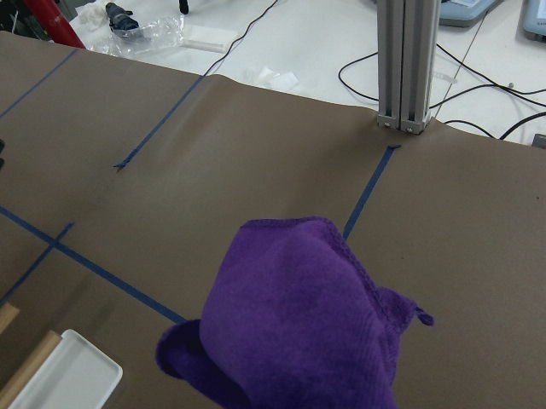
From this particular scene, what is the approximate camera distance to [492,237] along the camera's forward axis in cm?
45.2

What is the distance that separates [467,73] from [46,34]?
108.0 cm

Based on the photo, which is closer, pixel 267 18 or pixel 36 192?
pixel 36 192

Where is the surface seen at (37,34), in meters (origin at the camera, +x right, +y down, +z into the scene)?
(-0.662, -0.472, 1.097)

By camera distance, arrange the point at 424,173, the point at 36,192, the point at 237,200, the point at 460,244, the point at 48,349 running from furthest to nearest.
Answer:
the point at 36,192 → the point at 237,200 → the point at 424,173 → the point at 460,244 → the point at 48,349

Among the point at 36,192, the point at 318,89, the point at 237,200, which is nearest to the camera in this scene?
the point at 237,200

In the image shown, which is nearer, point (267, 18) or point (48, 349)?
point (48, 349)

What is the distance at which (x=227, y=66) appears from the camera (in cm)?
93.7

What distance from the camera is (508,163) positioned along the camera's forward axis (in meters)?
0.50

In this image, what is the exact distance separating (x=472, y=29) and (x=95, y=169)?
2.596 feet

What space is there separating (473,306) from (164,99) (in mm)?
615

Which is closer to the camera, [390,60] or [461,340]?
[461,340]

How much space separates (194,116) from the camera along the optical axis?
2.285 feet

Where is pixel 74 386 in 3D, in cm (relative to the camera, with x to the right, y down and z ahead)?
(-23.5, 21.6, 46.3)

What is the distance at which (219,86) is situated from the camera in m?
0.73

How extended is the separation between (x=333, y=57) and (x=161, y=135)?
423 millimetres

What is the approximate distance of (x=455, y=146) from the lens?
53.3 cm

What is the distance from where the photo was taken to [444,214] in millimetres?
482

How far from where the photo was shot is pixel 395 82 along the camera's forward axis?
1.653 ft

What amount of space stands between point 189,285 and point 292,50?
2.072ft

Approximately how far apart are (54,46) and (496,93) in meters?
1.00

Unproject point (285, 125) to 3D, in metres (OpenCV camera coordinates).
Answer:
(0.018, -0.124, 0.632)

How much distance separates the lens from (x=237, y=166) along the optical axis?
23.85 inches
